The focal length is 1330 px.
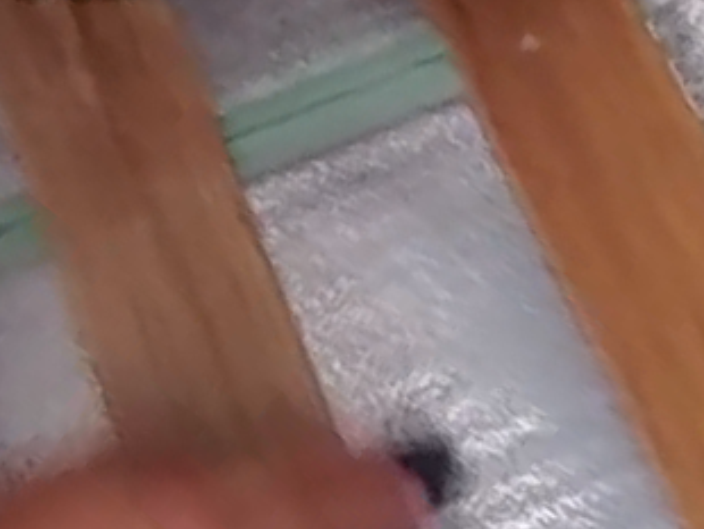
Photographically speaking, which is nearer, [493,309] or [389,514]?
[389,514]

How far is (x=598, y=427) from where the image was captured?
1.792 feet

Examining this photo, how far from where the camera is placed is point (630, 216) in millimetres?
572

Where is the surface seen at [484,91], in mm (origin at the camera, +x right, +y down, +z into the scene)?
(59, -76, 589)

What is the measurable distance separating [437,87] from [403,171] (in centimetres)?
4.4

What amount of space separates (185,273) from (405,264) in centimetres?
9.4

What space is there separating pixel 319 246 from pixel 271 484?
0.124 meters

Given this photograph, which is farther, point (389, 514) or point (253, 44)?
point (253, 44)

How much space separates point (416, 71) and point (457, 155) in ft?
0.144

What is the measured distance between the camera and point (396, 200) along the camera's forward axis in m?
0.574

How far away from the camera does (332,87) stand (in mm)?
589

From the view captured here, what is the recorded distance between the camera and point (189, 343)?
556 millimetres

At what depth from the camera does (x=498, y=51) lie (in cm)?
59.1

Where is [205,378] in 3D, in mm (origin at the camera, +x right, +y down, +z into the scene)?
(-61, 47, 552)

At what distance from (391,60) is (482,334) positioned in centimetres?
13.1

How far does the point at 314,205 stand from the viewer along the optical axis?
57.5 centimetres

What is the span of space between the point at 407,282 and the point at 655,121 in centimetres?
13.0

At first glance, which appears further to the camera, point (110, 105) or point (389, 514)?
point (110, 105)

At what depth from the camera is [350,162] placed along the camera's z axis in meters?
0.579

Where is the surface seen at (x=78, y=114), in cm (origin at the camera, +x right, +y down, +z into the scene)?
(-12.0, -6.6, 57.9)

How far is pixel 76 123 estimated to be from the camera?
578mm
